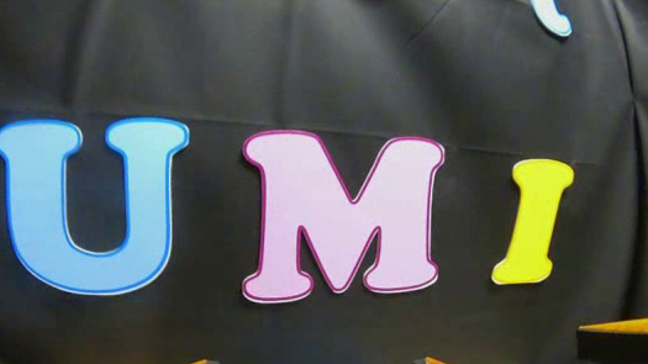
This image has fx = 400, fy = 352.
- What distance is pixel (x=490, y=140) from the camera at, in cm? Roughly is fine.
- 74 cm.
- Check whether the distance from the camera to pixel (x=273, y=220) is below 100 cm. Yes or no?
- Yes.
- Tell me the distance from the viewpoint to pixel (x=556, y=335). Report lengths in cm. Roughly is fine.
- 78 cm.
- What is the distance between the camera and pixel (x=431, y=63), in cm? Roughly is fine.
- 72 cm.
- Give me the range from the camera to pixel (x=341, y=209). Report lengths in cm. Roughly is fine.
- 64 cm.
